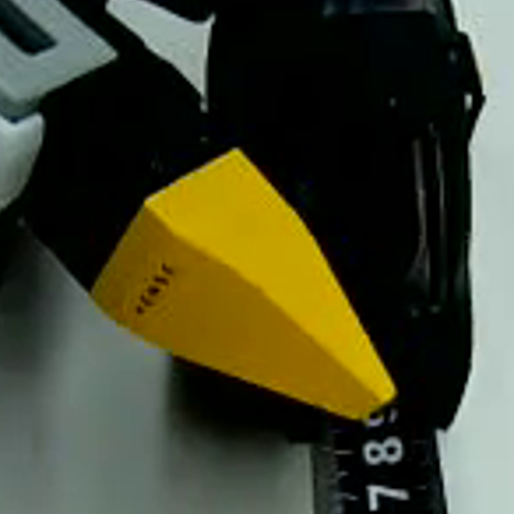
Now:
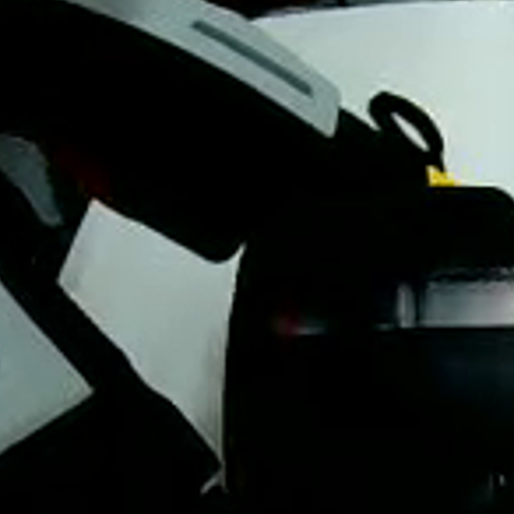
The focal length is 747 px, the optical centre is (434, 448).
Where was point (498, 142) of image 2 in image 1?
out of view
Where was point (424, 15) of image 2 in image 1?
out of view
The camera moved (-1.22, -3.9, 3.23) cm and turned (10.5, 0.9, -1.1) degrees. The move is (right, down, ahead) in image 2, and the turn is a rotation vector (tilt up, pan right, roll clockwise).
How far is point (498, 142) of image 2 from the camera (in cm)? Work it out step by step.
Same point in image 1: out of view, so can't triangulate
Depth by eye ~ 26.6 cm
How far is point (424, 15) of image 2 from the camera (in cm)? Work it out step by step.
Same point in image 1: out of view, so can't triangulate
Depth by eye ~ 36.1 cm
